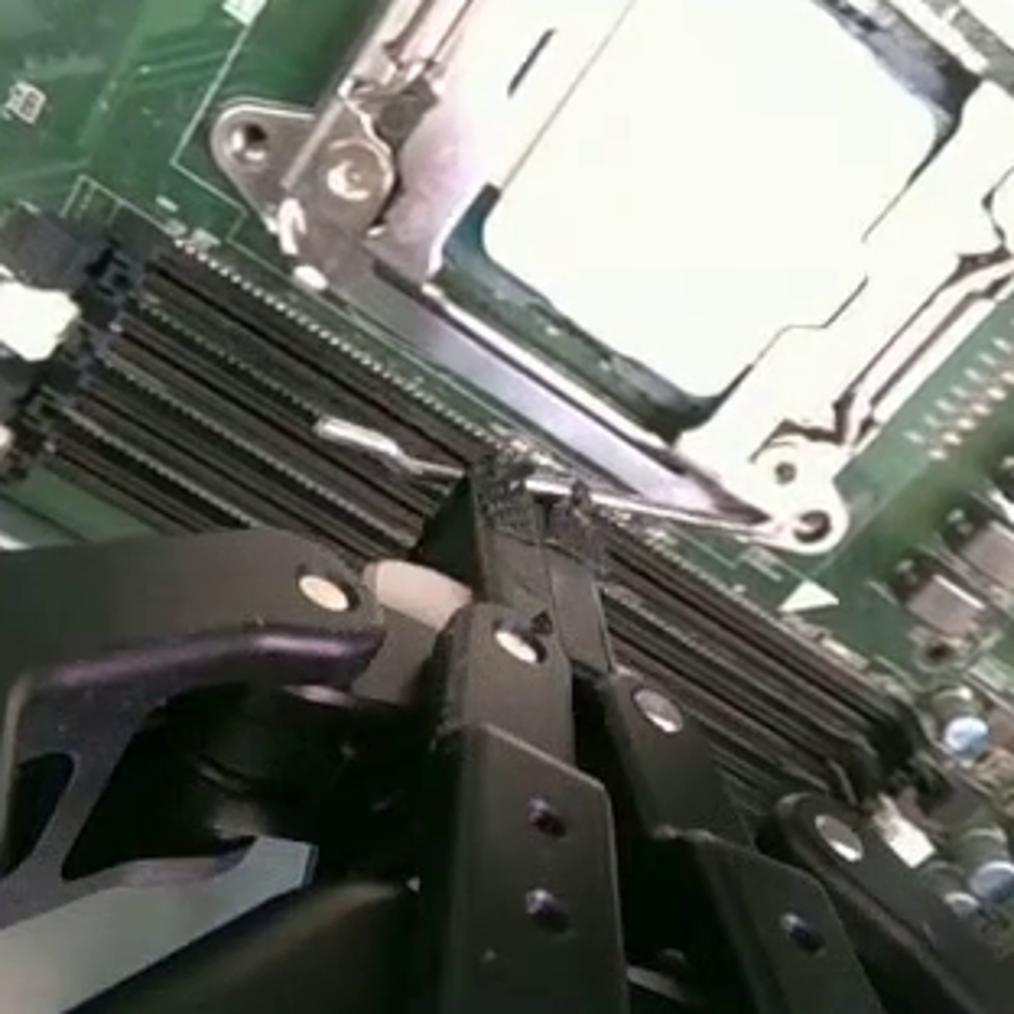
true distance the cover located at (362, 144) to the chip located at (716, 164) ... 4cm
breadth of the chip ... 4cm
